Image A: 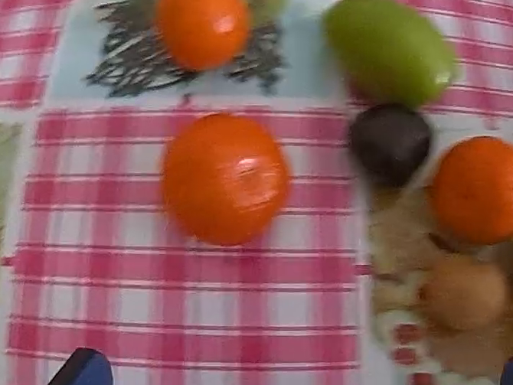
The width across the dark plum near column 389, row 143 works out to 30 mm.
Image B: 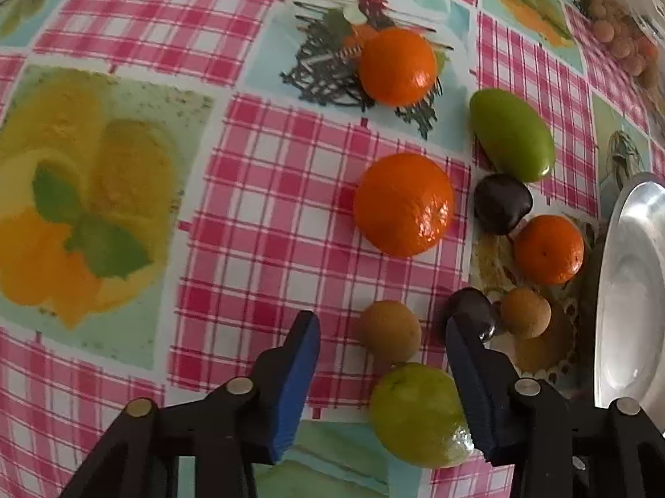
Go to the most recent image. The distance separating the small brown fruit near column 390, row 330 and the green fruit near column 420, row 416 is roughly 34 mm.
